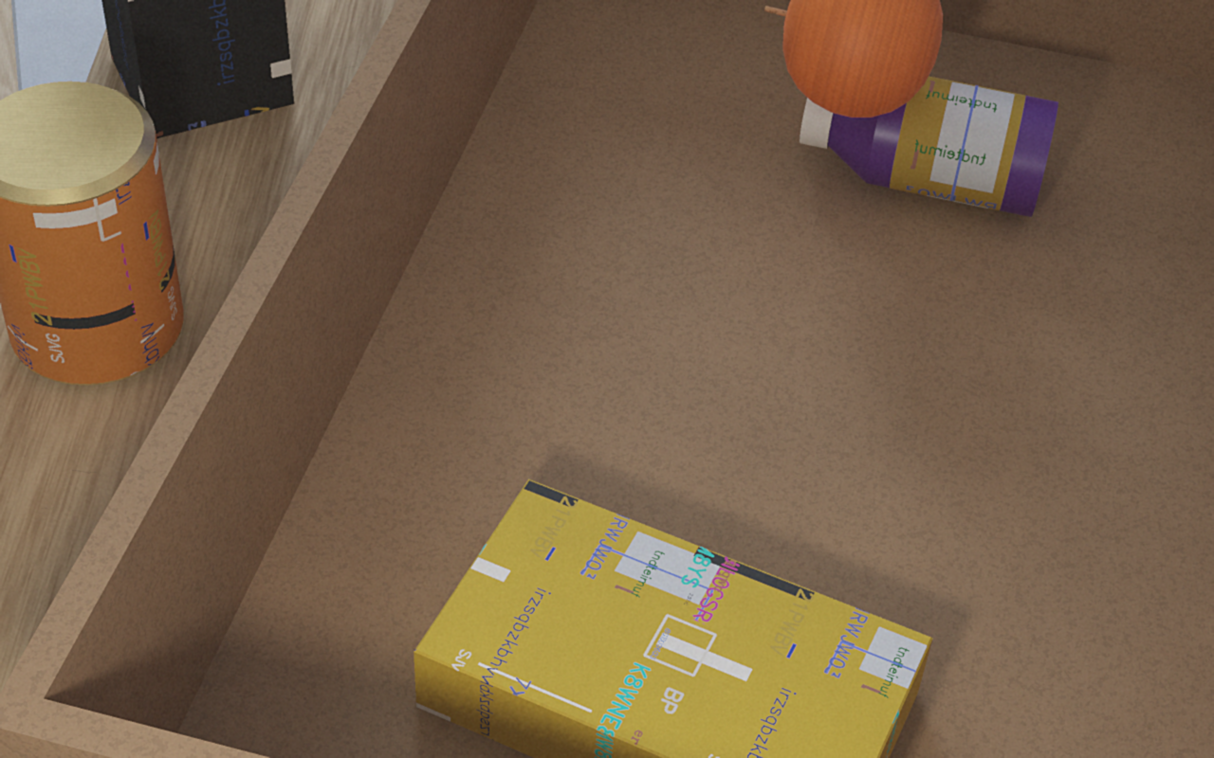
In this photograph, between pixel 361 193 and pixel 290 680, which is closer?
pixel 290 680

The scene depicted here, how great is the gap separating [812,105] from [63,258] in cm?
34.9

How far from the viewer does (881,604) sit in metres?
0.789

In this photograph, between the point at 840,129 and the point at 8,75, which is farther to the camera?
the point at 8,75

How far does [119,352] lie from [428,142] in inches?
6.50

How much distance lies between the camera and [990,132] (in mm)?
912

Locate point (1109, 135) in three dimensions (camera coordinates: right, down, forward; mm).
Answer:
(246, -120, 991)

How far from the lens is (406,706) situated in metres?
0.748

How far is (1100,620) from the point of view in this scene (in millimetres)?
789

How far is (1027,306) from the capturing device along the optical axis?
35.70 inches

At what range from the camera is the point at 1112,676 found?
0.770 metres

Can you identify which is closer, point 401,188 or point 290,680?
point 290,680

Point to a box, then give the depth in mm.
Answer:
[655,648], 726 mm

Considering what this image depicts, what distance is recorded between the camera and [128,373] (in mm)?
851

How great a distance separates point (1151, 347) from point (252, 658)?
0.414 m

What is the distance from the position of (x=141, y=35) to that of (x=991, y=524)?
437 millimetres

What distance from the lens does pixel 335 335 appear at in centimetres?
82.1

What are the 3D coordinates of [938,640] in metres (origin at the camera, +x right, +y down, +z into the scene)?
(0.128, 0.101, 0.778)
